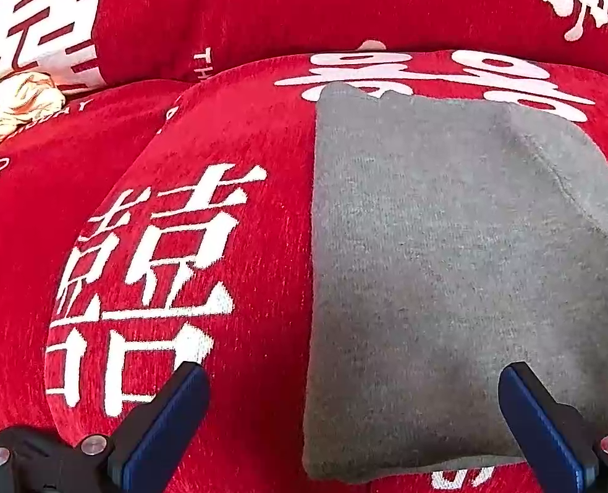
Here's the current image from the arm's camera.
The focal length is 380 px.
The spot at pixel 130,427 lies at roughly 8.0 centimeters from the camera.
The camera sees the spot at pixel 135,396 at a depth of 22.2 centimeters.
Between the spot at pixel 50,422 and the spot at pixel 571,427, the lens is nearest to the spot at pixel 571,427.
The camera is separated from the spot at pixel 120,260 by 27.7 centimeters.
